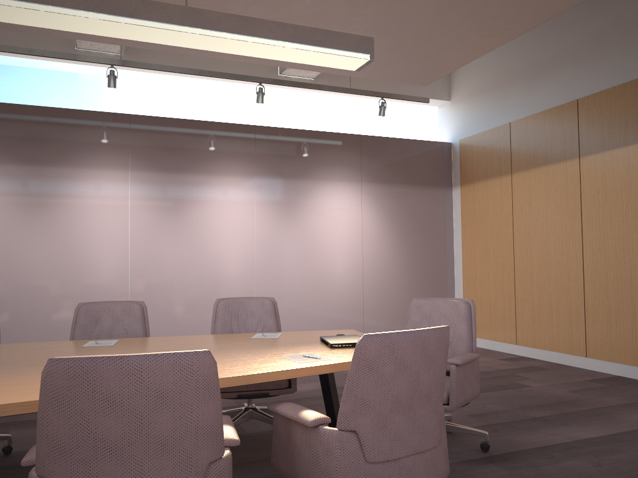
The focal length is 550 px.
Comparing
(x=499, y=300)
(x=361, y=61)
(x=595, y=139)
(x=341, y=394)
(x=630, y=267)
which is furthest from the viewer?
(x=499, y=300)

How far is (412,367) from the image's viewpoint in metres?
2.05

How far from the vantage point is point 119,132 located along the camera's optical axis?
260 inches

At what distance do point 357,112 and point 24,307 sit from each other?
511 centimetres

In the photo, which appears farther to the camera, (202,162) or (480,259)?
(480,259)

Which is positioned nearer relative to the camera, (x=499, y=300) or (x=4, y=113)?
(x=4, y=113)

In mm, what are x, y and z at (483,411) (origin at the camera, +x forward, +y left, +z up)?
(4459, -1325, -1390)

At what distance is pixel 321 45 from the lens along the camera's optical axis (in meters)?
3.13

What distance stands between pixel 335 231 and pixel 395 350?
18.5ft

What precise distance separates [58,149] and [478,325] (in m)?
5.90

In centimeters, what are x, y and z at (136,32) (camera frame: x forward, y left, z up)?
(283, 93, 106)

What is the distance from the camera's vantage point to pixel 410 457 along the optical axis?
208 centimetres

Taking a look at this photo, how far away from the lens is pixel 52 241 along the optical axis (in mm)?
6256

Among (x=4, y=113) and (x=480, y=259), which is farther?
(x=480, y=259)

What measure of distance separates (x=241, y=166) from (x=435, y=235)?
3086mm

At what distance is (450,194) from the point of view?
8396 mm

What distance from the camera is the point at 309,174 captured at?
7.52 m

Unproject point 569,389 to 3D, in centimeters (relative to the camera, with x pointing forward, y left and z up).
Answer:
(516, -233, -141)

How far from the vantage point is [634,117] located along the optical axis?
5615mm

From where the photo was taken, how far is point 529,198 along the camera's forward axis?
694 cm

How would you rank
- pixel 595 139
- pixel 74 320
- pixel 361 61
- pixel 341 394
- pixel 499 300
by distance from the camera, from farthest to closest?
pixel 499 300 > pixel 595 139 > pixel 341 394 > pixel 74 320 > pixel 361 61

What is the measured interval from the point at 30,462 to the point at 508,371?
532cm

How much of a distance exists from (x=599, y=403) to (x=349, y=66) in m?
3.51
